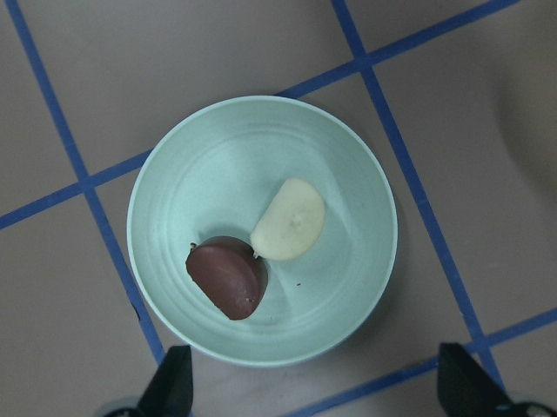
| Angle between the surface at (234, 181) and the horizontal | 2° |
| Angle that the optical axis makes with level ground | 86° |
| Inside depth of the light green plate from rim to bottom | 23 mm |
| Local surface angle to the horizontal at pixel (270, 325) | 19° |
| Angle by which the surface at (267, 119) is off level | 43° |
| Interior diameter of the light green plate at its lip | 192 mm |
